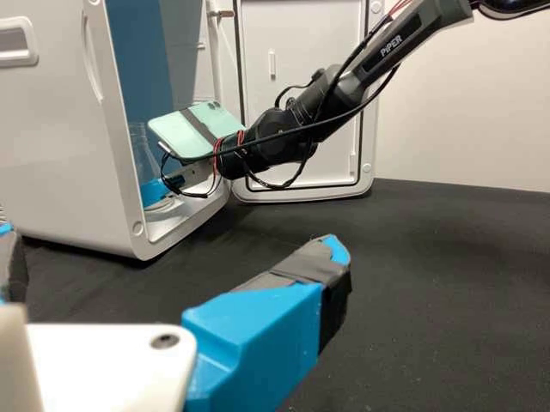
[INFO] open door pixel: [296, 56]
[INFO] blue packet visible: False.
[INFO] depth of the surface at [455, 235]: 57.5 centimetres.
